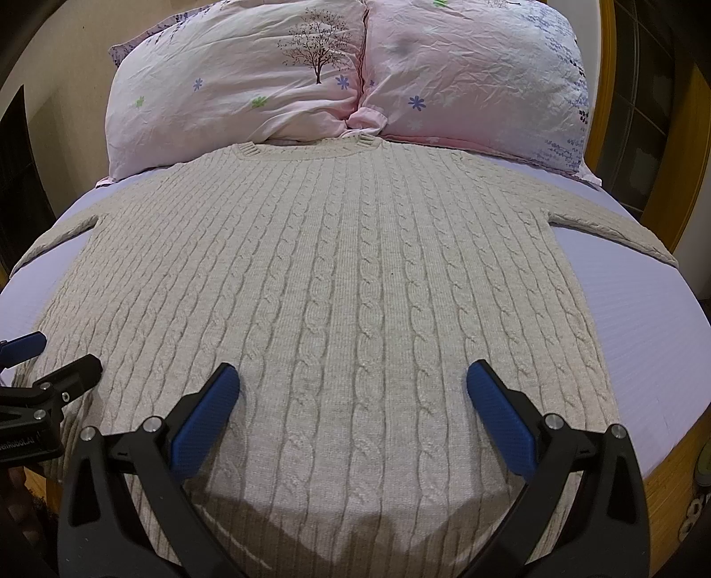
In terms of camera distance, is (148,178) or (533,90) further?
(148,178)

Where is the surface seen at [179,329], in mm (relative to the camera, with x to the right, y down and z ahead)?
(-97, 21, 130)

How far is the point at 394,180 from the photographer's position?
0.26 meters

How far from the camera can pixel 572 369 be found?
10.8 centimetres

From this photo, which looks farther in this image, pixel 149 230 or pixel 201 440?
pixel 149 230

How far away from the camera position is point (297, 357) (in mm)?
121

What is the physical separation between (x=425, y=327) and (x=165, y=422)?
0.12 meters

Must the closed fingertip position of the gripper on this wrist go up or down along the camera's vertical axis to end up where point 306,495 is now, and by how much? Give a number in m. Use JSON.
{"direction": "down", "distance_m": 0.039}

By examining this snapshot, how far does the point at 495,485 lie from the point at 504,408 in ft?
0.12

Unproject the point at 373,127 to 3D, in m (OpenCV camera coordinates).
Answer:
(0.030, -0.248, 0.361)

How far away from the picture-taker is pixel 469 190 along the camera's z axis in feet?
0.81

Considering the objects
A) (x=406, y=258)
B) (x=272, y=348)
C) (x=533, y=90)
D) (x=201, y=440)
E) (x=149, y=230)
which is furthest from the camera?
(x=533, y=90)

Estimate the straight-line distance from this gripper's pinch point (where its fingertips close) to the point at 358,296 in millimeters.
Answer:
39

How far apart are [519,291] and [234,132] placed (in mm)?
423

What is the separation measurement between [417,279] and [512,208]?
0.15 metres

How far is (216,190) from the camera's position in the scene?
0.26 m

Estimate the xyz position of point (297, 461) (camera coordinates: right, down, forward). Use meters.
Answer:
(-0.022, 0.065, 0.089)

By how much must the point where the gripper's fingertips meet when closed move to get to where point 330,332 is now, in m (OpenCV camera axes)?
(-0.012, -0.017, 0.002)

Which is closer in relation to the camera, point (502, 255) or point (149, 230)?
point (502, 255)

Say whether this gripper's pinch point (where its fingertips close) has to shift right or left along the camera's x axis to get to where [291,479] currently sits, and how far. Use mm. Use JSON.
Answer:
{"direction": "left", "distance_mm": 25}

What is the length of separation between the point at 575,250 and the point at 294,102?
40.7 centimetres

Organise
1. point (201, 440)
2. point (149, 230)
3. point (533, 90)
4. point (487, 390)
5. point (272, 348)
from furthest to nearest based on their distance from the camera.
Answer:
point (533, 90) > point (149, 230) > point (272, 348) > point (487, 390) > point (201, 440)

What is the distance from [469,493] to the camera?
0.08m

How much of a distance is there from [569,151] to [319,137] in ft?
1.43

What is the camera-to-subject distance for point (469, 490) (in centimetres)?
7.8

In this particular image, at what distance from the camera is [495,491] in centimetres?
7.6

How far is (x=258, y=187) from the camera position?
0.25 m
